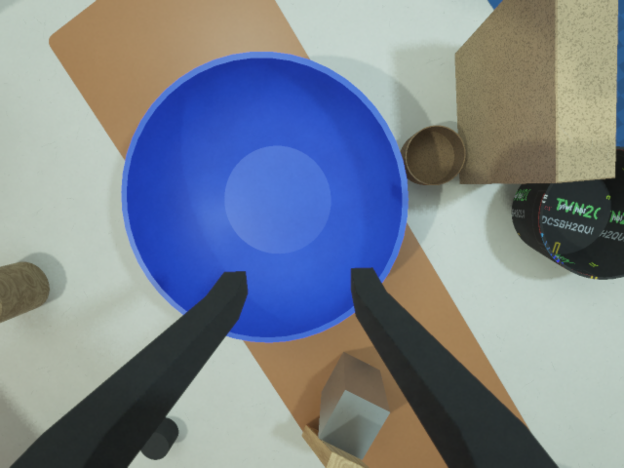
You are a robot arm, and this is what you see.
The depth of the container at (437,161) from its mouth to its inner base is 1.1 inches.
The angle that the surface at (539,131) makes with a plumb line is 0 degrees.
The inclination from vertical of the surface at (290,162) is 90 degrees.
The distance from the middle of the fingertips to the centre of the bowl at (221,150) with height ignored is 2.1 inches.
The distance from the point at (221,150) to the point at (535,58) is 10.7 inches.
